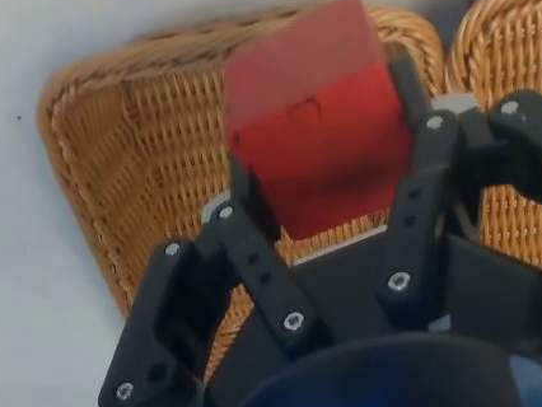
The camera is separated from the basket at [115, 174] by 43.3 centimeters.
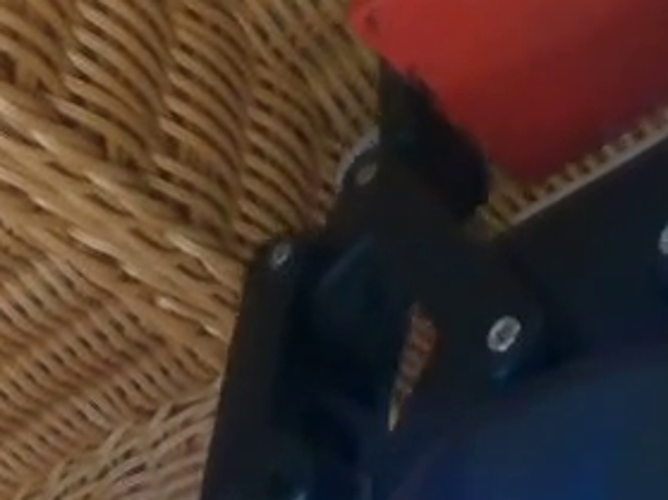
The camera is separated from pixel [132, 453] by 43.8 centimeters.
